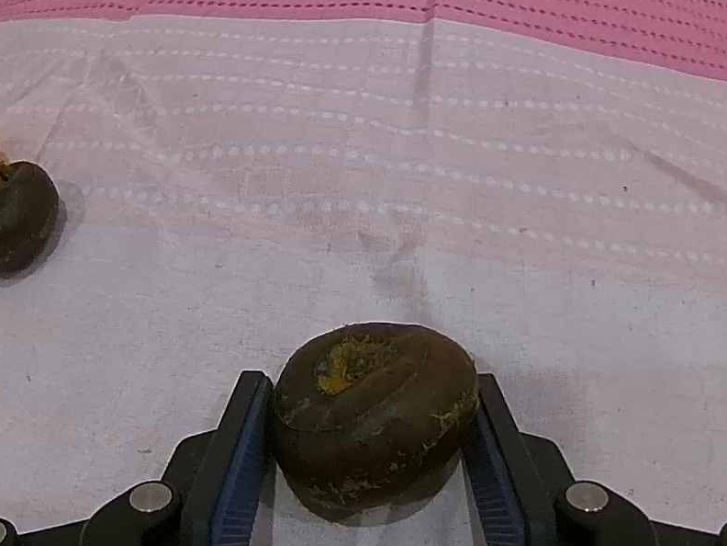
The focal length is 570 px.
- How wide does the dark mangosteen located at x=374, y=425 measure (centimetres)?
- about 4.2 centimetres
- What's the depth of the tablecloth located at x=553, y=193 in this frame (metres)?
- about 0.167 metres
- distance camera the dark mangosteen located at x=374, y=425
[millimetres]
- about 94 millimetres
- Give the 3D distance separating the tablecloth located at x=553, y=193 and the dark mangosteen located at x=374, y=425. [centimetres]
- about 10.4 centimetres
